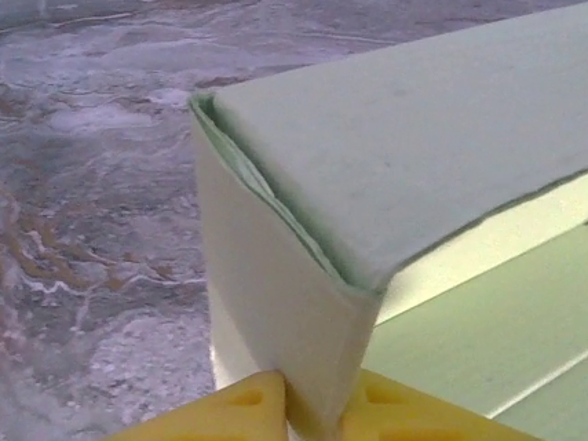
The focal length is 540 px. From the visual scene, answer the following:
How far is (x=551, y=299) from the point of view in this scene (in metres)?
0.17

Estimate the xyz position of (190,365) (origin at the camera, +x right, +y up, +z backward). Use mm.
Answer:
(-29, -41, -155)

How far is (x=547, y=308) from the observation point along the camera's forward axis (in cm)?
16.4

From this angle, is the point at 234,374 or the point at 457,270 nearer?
the point at 234,374

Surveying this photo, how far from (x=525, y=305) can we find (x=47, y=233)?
0.15m

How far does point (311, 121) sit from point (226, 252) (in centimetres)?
2.7

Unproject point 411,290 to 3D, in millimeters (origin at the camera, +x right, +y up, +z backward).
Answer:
(32, -19, -149)

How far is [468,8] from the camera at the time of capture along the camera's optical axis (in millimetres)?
300

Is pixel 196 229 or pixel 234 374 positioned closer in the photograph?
pixel 234 374

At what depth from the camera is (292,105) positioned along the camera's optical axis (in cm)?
7.6

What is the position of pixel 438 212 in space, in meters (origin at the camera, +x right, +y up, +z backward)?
(0.017, 0.001, -0.062)

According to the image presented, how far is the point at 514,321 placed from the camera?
0.528 feet

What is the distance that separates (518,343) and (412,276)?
0.142 feet

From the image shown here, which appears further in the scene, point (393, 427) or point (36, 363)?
point (36, 363)

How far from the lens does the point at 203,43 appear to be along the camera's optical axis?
0.25m

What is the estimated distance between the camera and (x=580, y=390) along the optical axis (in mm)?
153

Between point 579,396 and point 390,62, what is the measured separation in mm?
121

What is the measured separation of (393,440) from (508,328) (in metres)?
0.10

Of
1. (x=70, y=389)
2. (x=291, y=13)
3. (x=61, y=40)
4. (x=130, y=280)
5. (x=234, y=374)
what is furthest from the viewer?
(x=291, y=13)

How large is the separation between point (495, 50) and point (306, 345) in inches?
2.18

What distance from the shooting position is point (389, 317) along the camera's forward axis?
6.16 inches

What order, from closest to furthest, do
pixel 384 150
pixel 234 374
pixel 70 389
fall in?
pixel 384 150 < pixel 234 374 < pixel 70 389

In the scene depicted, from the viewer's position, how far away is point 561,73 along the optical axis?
81mm
